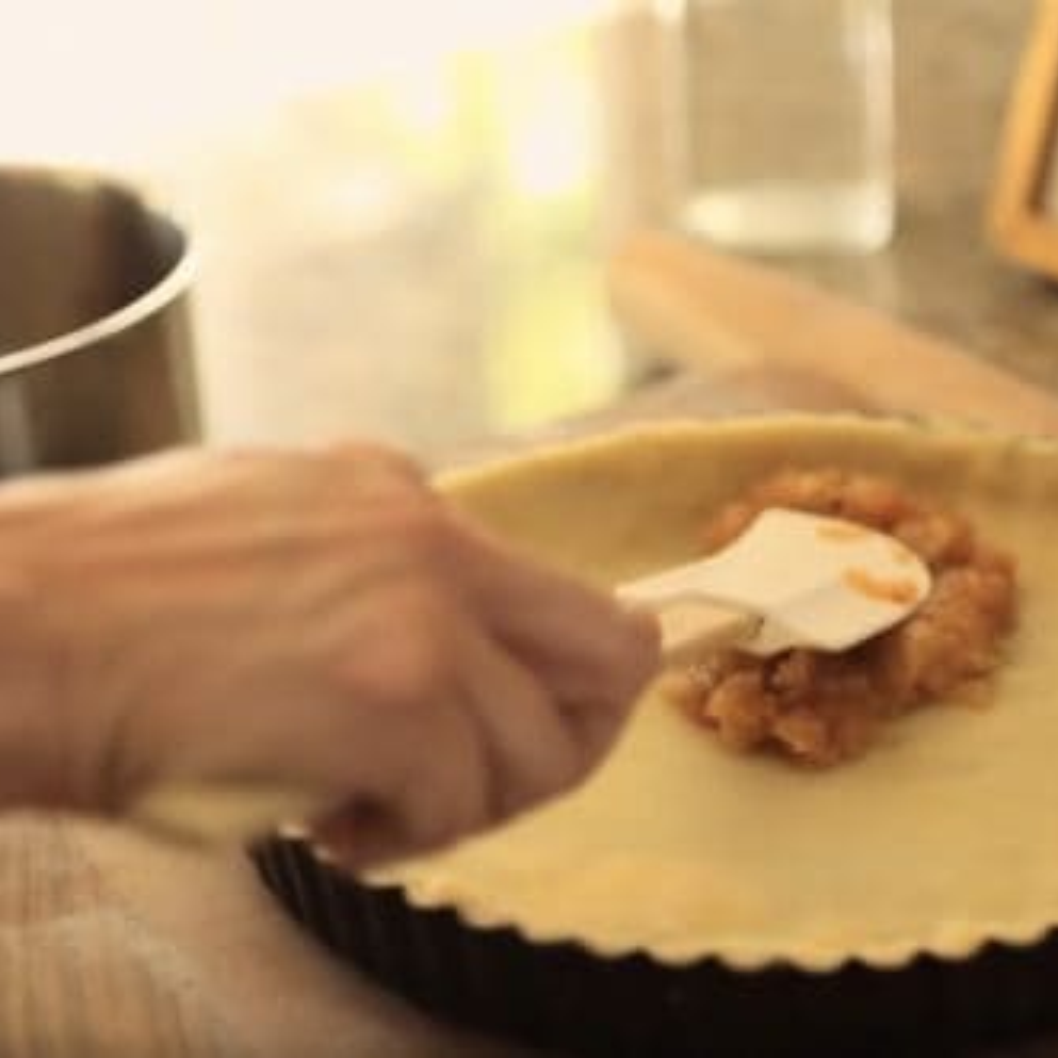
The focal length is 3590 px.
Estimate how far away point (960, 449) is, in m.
0.821
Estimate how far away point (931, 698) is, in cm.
75.3
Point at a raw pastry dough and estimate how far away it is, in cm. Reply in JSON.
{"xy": [954, 800], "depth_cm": 71.5}
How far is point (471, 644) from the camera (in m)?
0.568
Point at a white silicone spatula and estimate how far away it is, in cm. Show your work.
Location: (695, 618)
Endpoints: (145, 823), (906, 548)
Size in pixels = √((906 − 145)² + (823 − 548)²) = 809 px
Physical size ≈ 16.4 cm
Distance from the camera = focal length × physical size ÷ size in pixels = 3590 × 16.4 ÷ 809 = 72.8 cm
